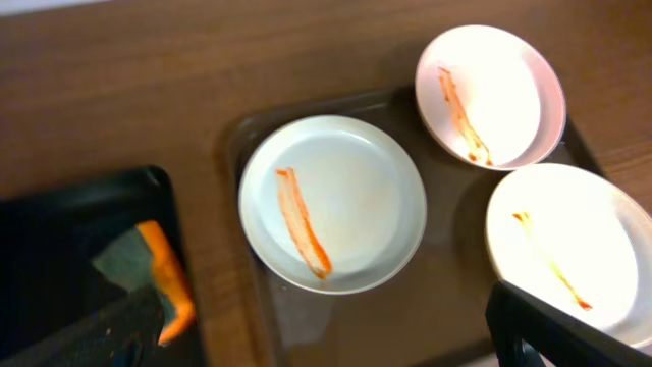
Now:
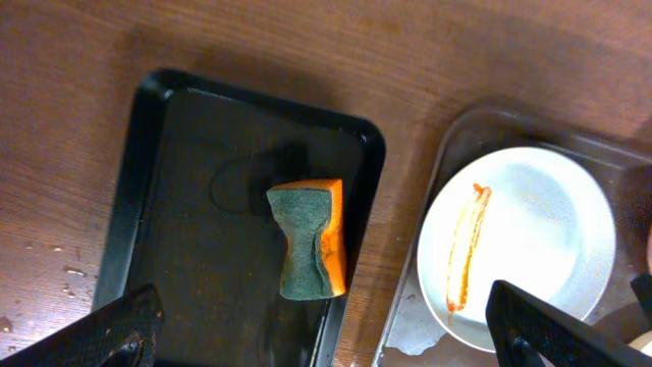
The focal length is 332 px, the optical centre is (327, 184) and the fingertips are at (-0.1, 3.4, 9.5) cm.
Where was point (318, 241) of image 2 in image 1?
[151, 275]
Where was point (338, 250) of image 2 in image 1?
[177, 275]
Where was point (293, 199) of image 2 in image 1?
[114, 253]
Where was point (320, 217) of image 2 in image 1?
[143, 255]
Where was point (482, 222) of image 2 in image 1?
[301, 195]
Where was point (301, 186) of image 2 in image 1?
[116, 240]
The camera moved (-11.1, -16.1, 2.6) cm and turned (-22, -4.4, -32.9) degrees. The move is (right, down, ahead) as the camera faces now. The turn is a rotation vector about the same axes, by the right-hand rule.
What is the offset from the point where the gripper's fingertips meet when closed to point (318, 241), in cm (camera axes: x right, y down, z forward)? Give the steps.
Same point in image 1: (151, 275)
Lens distortion: small
Corrected for the turn = (151, 275) rotated by (22, 4.4, 32.9) degrees = (193, 50)
Shift in y = 50 − 241 = -191 px
Pixels from centre = 50 − 184 = -134 px
Depth = (focal length × move down − pixels from centre × move ahead) ÷ shift = (332 × (-16.1) − (-134) × 2.6) ÷ (-191) = (-5345.2 − (-348.4)) ÷ (-191) = -4996.8 ÷ (-191) = 26.2 cm
Right of the camera = (x − centre x) × depth ÷ focal length = (318 − 327) × 26.2 ÷ 332 = -0.7 cm
Down from the camera = (y − centre y) × depth ÷ focal length = (241 − 184) × 26.2 ÷ 332 = 4.5 cm
Offset = (right, down, depth) − fingertips = (-0.7, 4.5, 26.2) − (-0.1, 3.4, 9.5) = (-0.6, 1.1, 16.7) cm
Would closing now pinch that exact spot? no
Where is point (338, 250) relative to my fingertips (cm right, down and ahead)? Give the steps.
Same point in image 1: (177, 275)
Lens distortion: small
Corrected for the turn = (177, 275) rotated by (22, 4.4, 32.9) degrees = (214, 64)
Shift in y = 64 − 250 = -186 px
Pixels from centre = 64 − 184 = -120 px
Depth = (focal length × move down − pixels from centre × move ahead) ÷ shift = (332 × (-16.1) − (-120) × 2.6) ÷ (-186) = (-5345.2 − (-312)) ÷ (-186) = -5033.2 ÷ (-186) = 27.1 cm
Right of the camera = (x − centre x) × depth ÷ focal length = (338 − 327) × 27.1 ÷ 332 = 0.9 cm
Down from the camera = (y − centre y) × depth ÷ focal length = (250 − 184) × 27.1 ÷ 332 = 5.4 cm
Offset = (right, down, depth) − fingertips = (0.9, 5.4, 27.1) − (-0.1, 3.4, 9.5) = (1.0, 2.0, 17.6) cm
Would closing now pinch that exact spot? no
